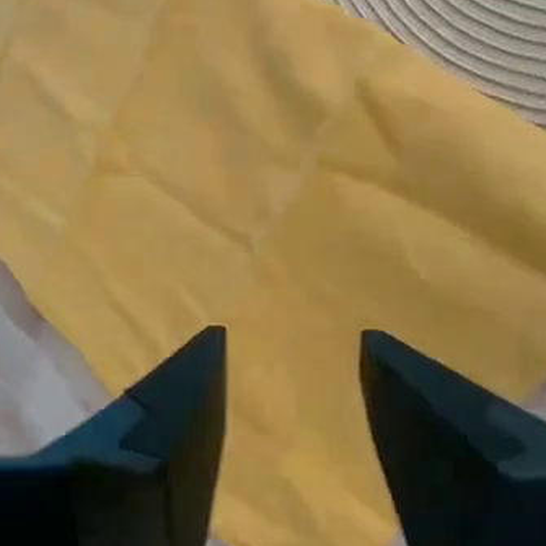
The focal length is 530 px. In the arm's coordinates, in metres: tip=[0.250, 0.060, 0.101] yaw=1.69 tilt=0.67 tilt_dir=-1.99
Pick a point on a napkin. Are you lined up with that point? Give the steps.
Napkin: at (212, 162)
Where the gripper would land, going straight down: (444, 300)
Offset right in the picture ≈ -0.107 m
Offset up in the picture ≈ 0.060 m
Picture right, in the arm's axes = (cos(yaw), sin(yaw)) = (cos(1.69), sin(1.69)) = (-0.119, 0.993)
Picture up, in the arm's axes = (-sin(yaw), cos(yaw)) = (-0.993, -0.119)
Move = offset right · picture right + offset up · picture up = -0.107 · (-0.119, 0.993) + 0.060 · (-0.993, -0.119) = (-0.047, -0.113) m
Goal = tip + move = (0.250, 0.060) + (-0.047, -0.113) = (0.203, -0.053) m
Distance to move = √((-0.047)² + (-0.113)²) = 0.122 m
Lined up (within 0.02 m)? 0.122 ≥ 0.02, so no
